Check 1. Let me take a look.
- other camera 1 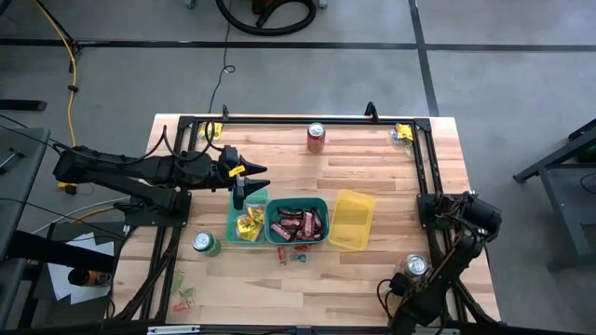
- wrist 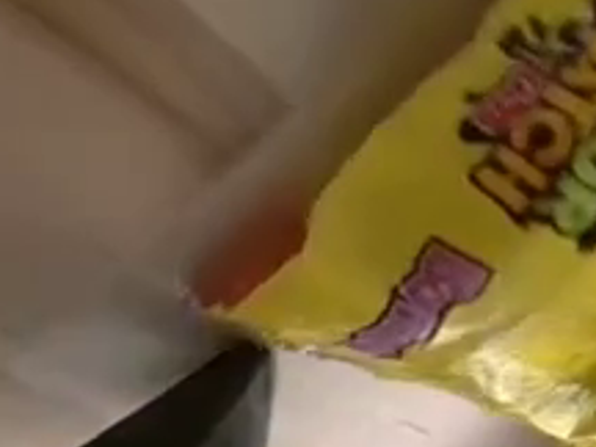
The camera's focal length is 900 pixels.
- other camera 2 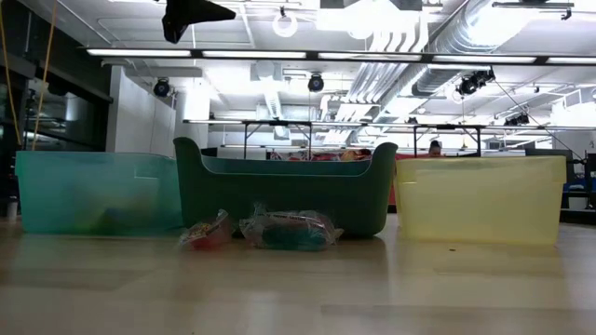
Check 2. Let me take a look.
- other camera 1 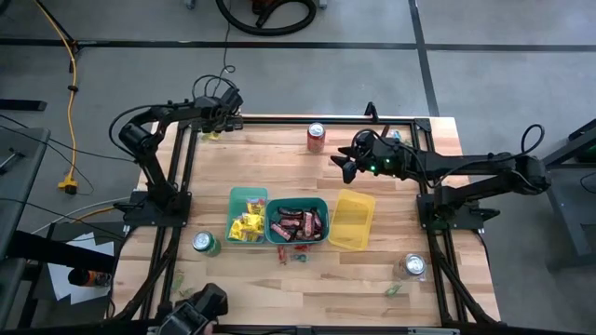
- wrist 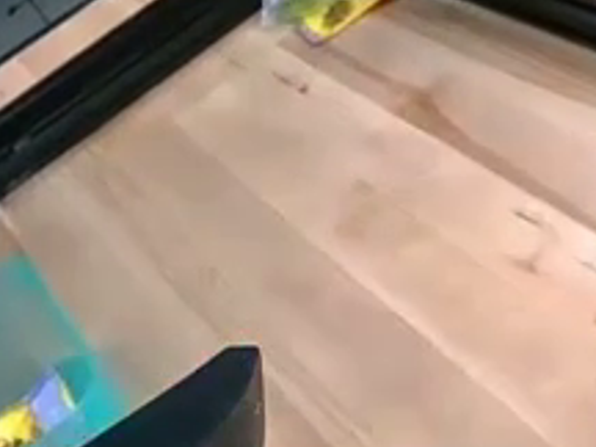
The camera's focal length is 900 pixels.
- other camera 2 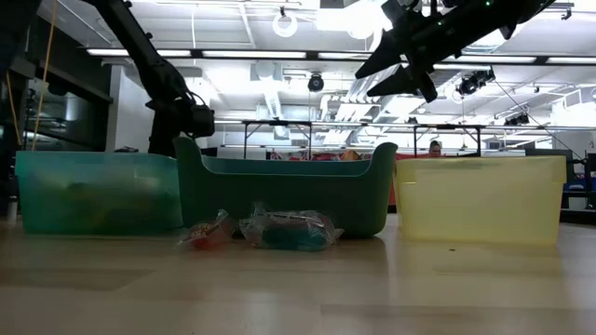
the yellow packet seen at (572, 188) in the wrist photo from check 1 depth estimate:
8.5 cm.
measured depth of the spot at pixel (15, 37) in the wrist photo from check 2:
300.2 cm.
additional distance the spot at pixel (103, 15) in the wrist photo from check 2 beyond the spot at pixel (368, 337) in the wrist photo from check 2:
35.8 cm.
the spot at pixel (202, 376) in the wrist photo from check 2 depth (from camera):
9.5 cm.
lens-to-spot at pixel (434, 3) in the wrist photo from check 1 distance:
8.3 cm.
